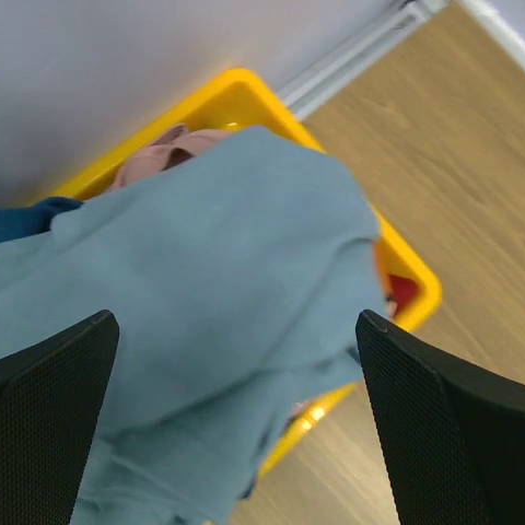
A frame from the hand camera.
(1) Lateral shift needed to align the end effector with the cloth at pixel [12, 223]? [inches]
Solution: 4.6 in to the left.
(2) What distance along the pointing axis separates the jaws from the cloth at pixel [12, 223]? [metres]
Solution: 0.075 m.
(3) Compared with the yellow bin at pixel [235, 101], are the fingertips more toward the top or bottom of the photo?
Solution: Bottom.
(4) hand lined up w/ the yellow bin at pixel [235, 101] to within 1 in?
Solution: No.
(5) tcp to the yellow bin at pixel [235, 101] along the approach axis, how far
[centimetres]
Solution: 24.9 cm.
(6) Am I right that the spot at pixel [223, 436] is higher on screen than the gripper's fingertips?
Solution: No.
